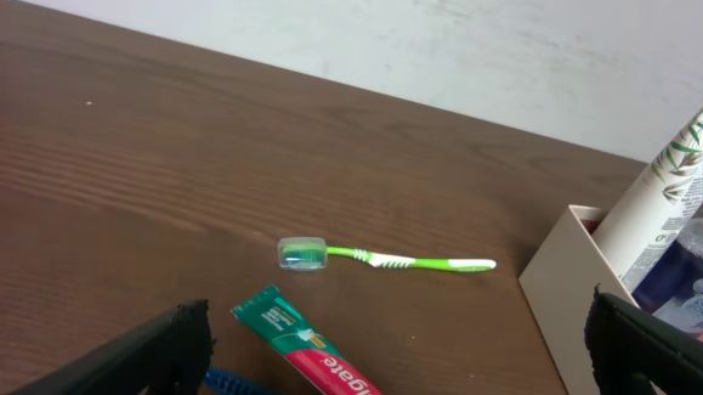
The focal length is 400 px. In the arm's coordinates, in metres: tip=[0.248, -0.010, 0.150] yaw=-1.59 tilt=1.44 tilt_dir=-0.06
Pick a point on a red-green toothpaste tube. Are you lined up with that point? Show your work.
Red-green toothpaste tube: at (265, 311)
Spot straight below the gripper: below the picture
Offset right in the picture ~ -0.040 m
Offset up in the picture ~ 0.103 m
Picture right, in the arm's axes = (cos(yaw), sin(yaw)) = (cos(-1.59), sin(-1.59)) = (-0.019, -1.000)
Picture up, in the arm's axes = (-sin(yaw), cos(yaw)) = (1.000, -0.019)
Move = offset right * picture right + offset up * picture up = -0.040 * (-0.019, -1.000) + 0.103 * (1.000, -0.019) = (0.104, 0.038) m
Goal = tip + move = (0.248, -0.010) + (0.104, 0.038) = (0.352, 0.028) m
Distance to move = sqrt(0.104**2 + 0.038**2) = 0.111 m
Lined up (within 0.02 m)? 0.111 >= 0.02, so no
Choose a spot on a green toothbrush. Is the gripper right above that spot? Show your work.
Green toothbrush: at (304, 250)
Spot straight below the gripper: below the picture
Offset right in the picture ~ -0.026 m
Offset up in the picture ~ 0.162 m
Picture right, in the arm's axes = (cos(yaw), sin(yaw)) = (cos(-1.59), sin(-1.59)) = (-0.019, -1.000)
Picture up, in the arm's axes = (-sin(yaw), cos(yaw)) = (1.000, -0.019)
Move = offset right * picture right + offset up * picture up = -0.026 * (-0.019, -1.000) + 0.162 * (1.000, -0.019) = (0.162, 0.023) m
Goal = tip + move = (0.248, -0.010) + (0.162, 0.023) = (0.410, 0.013) m
Distance to move = sqrt(0.162**2 + 0.023**2) = 0.164 m
Lined up (within 0.02 m)? 0.164 >= 0.02, so no
